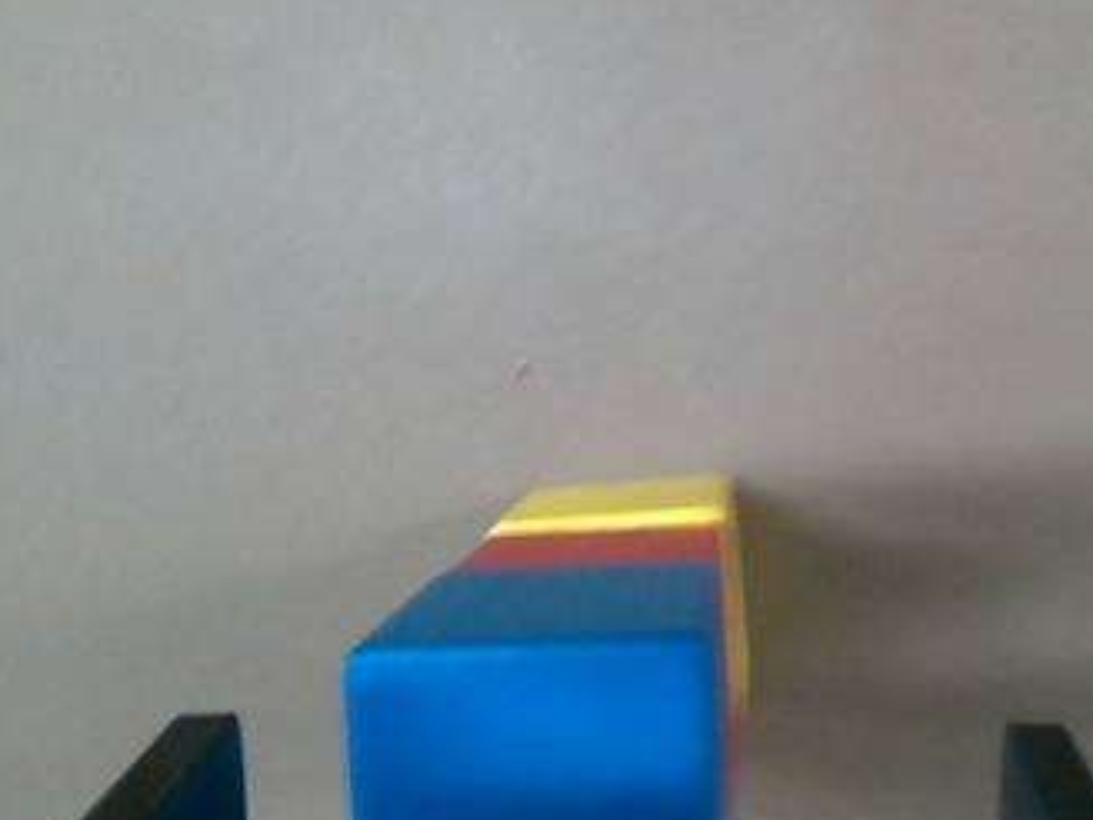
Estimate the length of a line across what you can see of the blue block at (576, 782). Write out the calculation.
Real size: about 4.8 cm
Opposite edges: (351, 789), (720, 779)
Size in the image = sqrt((720 - 351)^2 + (789 - 779)^2) = 369 px
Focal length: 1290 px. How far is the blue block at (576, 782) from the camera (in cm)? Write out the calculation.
Depth = focal length * real size / size in the image = 1290 * 4.8 / 369 = 16.8 cm
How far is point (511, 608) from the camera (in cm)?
19.3
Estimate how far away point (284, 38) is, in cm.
32.5
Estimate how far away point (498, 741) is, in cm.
16.6
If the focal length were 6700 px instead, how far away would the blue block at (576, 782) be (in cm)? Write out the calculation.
Depth = focal length * real size / size in the image = 6700 * 4.8 / 369 = 87.2 cm
